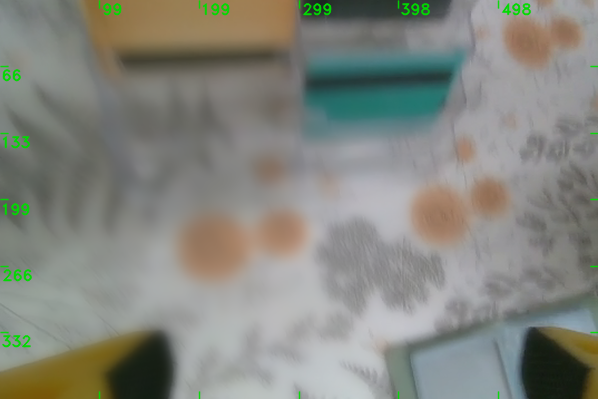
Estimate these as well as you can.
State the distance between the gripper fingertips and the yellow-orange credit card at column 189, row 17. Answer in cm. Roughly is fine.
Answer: around 17 cm
